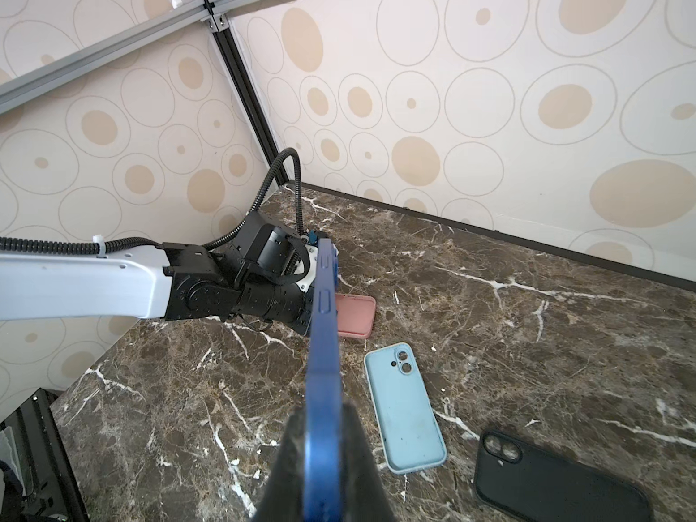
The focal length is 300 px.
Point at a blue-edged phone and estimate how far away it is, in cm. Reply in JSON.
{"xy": [415, 450], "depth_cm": 37.4}
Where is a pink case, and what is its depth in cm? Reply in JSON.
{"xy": [355, 308], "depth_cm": 53.5}
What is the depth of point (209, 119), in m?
0.735
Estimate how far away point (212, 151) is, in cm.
76.2
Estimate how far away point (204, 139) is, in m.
0.739
